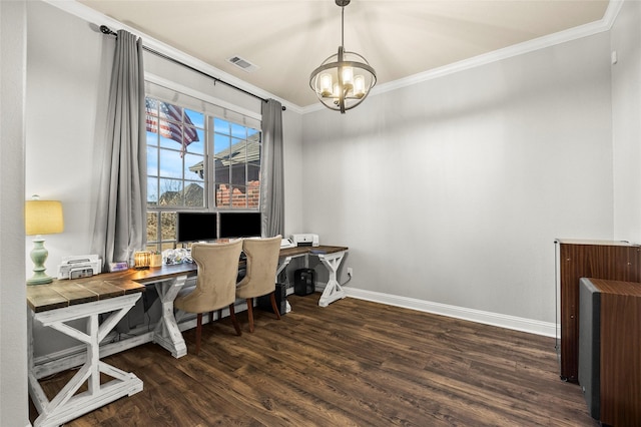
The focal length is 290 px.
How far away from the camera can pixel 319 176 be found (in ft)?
14.7

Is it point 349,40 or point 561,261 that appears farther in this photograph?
point 349,40

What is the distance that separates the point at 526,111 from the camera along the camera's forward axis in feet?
9.57

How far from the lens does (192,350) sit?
2.57 m

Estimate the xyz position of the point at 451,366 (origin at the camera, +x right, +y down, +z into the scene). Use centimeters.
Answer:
(104, 121, 229)

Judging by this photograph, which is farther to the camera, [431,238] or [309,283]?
[309,283]

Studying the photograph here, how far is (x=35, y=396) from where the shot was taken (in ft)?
6.00

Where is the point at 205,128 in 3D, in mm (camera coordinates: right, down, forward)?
(-1333, -984, 3355)

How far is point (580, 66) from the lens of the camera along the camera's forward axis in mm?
2684

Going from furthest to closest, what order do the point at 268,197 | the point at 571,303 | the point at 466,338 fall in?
the point at 268,197 → the point at 466,338 → the point at 571,303

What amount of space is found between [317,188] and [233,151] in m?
1.39

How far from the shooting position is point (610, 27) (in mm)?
2541

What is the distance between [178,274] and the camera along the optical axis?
2.38 meters

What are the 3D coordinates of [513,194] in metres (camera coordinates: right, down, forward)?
(1.99, -0.19, 2.98)

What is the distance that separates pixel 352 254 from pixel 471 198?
1714 mm

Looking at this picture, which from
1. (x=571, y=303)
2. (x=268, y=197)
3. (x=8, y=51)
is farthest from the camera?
(x=268, y=197)

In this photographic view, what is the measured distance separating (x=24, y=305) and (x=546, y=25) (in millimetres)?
4348

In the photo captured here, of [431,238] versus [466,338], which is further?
[431,238]

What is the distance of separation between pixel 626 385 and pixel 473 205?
6.38ft

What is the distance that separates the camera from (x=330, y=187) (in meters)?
4.37

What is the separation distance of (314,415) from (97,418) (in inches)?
51.0

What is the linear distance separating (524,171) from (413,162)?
45.6 inches

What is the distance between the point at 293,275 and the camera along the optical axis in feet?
14.5
